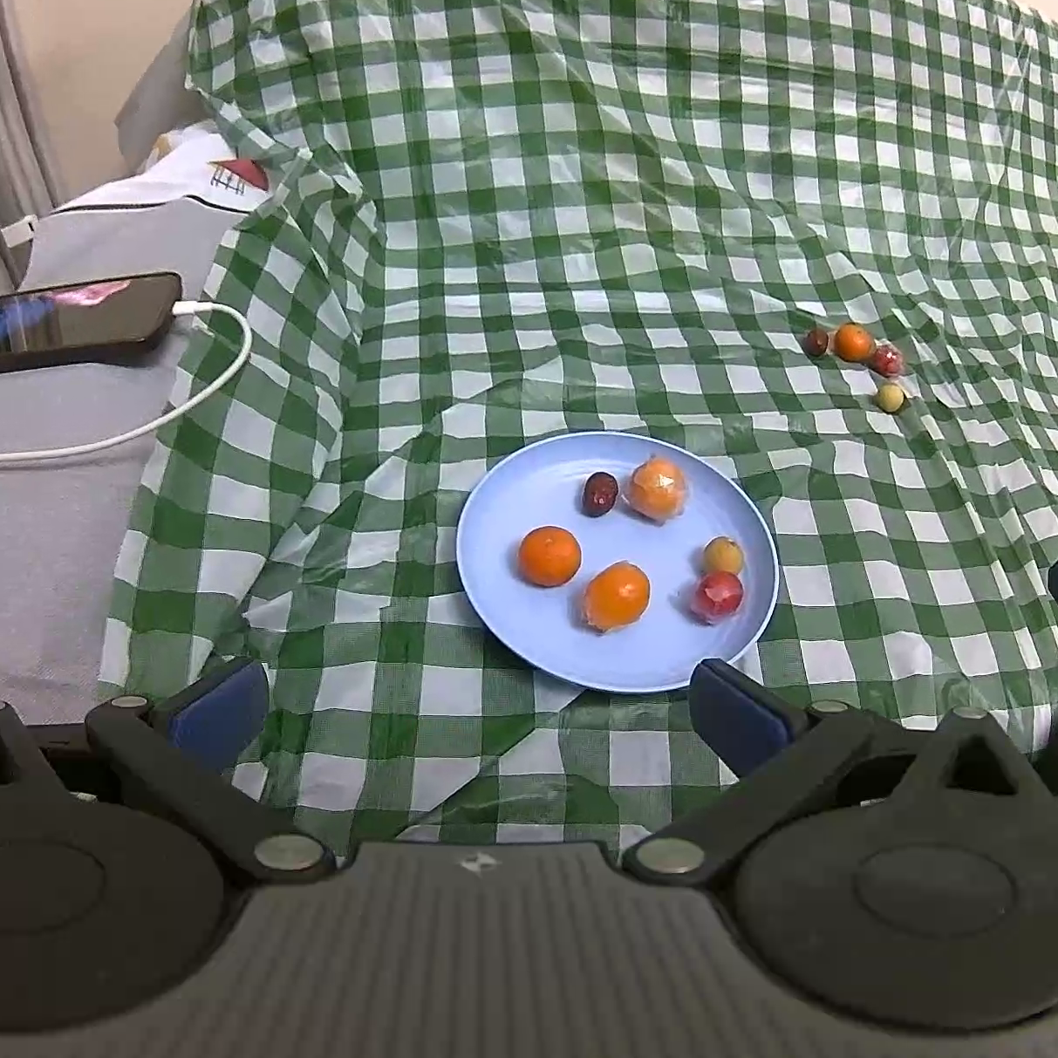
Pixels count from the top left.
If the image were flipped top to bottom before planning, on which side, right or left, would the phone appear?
Left.
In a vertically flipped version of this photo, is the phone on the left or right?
Left.
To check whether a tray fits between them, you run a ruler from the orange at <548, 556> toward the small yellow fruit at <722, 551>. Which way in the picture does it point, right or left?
Right.
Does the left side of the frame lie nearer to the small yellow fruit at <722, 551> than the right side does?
No.
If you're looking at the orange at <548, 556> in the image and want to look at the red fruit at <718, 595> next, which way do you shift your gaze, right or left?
Right.
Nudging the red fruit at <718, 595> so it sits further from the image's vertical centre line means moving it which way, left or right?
Right.
